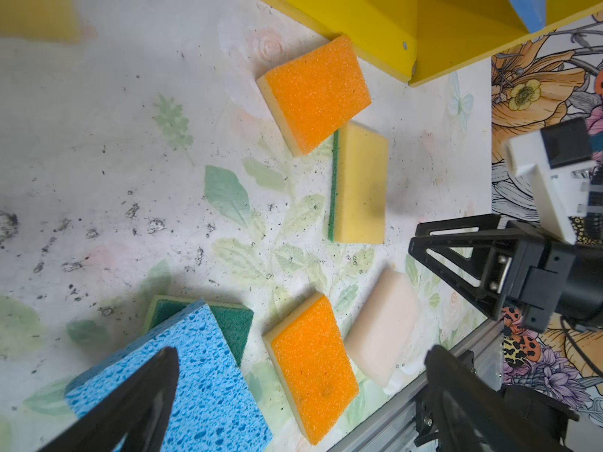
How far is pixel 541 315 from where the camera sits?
0.187 meters

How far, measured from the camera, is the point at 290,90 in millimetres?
215

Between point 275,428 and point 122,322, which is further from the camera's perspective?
point 275,428

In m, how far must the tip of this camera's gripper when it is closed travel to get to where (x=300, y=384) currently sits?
0.158

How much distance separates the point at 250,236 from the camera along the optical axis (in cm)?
21.7

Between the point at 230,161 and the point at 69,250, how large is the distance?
0.114m

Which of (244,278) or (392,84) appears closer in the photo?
(244,278)

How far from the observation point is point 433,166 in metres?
0.405

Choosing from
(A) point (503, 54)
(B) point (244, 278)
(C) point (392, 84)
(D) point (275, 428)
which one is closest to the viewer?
(B) point (244, 278)

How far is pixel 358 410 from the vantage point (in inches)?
12.29

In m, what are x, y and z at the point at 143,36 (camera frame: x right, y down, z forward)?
(-0.105, -0.118, 0.166)

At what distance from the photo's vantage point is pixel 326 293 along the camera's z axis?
274 mm

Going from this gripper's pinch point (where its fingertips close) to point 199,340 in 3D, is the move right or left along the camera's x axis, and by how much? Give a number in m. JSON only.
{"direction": "left", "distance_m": 0.064}

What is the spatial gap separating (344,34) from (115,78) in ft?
0.682

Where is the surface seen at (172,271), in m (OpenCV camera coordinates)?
(-0.092, 0.030, 0.183)

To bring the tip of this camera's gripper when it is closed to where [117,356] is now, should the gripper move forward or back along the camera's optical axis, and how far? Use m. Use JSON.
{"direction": "forward", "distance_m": 0.047}

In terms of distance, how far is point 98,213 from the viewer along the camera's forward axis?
0.514ft

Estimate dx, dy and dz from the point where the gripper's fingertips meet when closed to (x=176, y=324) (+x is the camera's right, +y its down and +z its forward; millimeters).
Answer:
(-74, 7, 58)

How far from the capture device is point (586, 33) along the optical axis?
1.616ft

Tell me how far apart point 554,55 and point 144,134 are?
2.614 ft

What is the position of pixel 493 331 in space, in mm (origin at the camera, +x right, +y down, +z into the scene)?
(443, 228, 590)

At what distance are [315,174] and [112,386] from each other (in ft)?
0.687

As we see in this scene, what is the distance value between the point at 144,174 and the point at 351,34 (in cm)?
24.7

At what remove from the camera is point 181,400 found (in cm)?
15.8

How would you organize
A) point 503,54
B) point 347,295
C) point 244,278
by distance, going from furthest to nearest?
point 503,54 > point 347,295 > point 244,278

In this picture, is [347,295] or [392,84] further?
[392,84]

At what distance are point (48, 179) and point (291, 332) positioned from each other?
0.190 m
